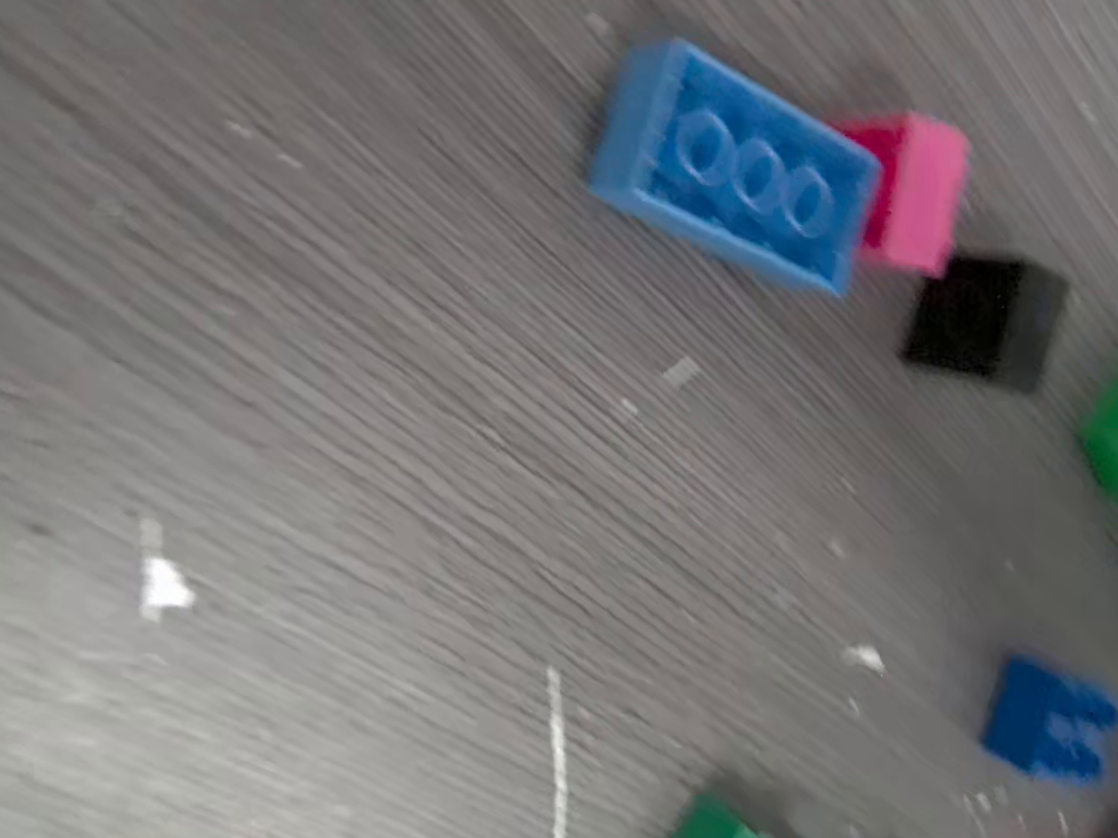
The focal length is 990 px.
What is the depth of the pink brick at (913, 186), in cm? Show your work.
Physical span ~ 3.6 cm
Opposite edges: (901, 114), (928, 276)
Span in the image = sqrt((928 - 901)**2 + (276 - 114)**2) = 164 px
Depth = focal length * physical span / span in the image = 990 * 3.6 / 164 = 21.7 cm
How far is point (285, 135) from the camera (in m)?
0.193
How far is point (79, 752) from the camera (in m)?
0.194
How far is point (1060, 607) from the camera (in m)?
0.336
